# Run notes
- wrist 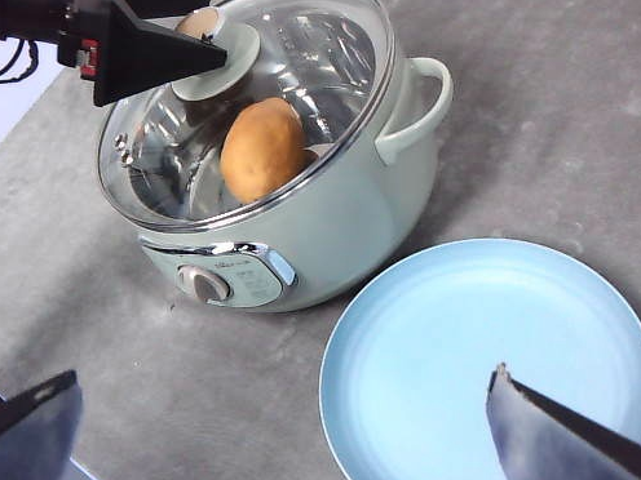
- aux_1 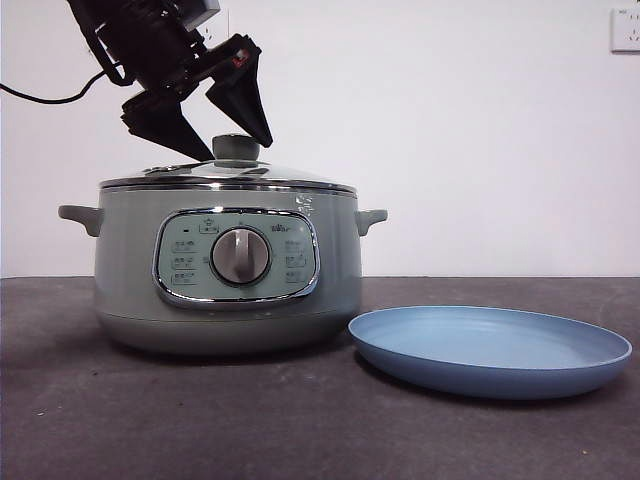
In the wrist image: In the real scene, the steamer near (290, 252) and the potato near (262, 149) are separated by 94 millimetres, point to point.
